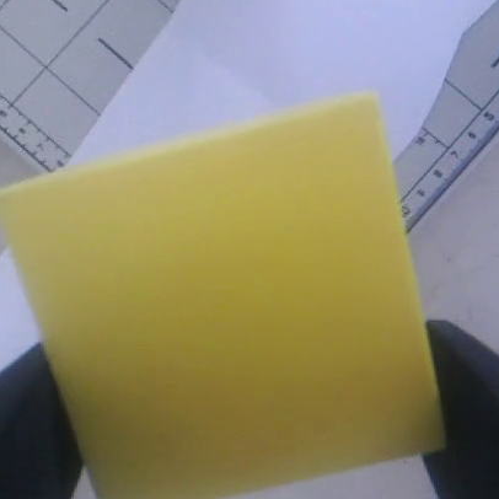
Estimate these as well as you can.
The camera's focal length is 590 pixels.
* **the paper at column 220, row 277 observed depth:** 10 cm
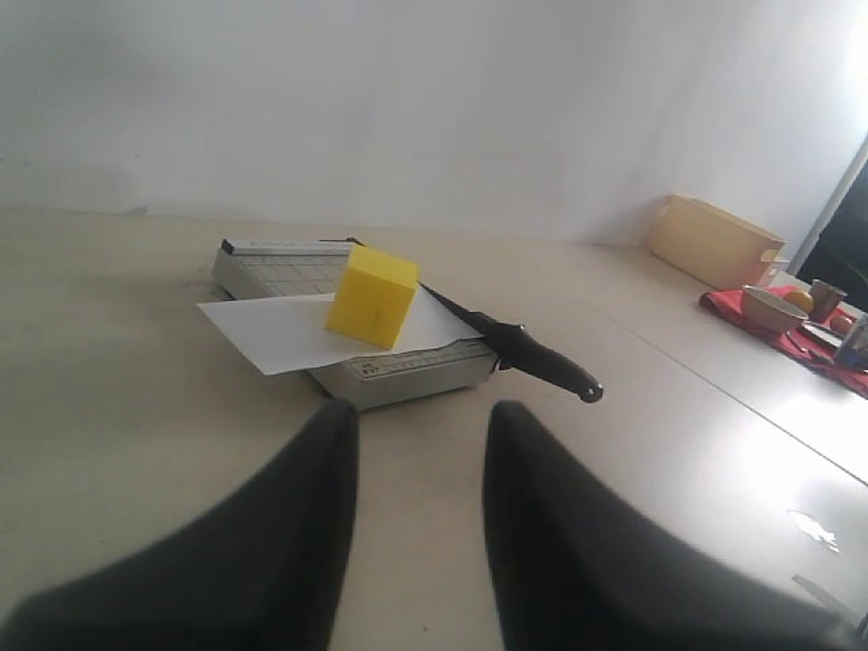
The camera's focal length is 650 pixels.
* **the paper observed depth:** 52 cm
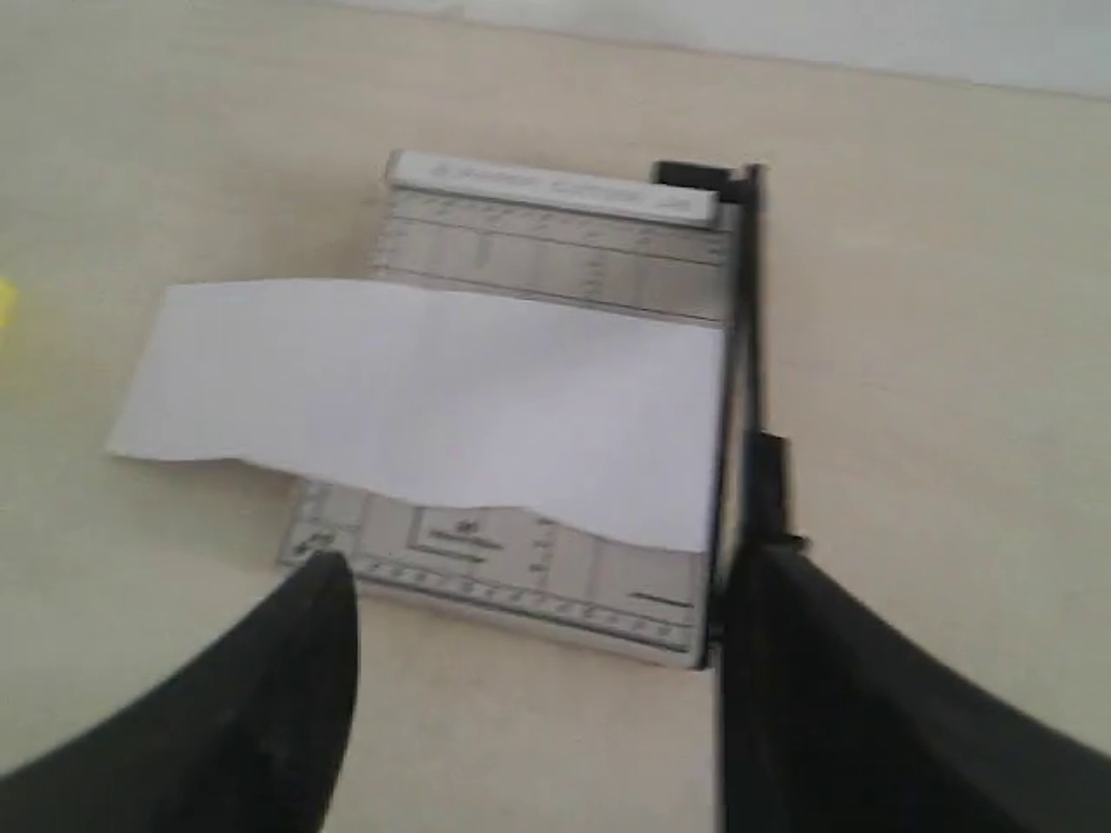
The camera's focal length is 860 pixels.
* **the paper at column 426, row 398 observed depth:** 39 cm
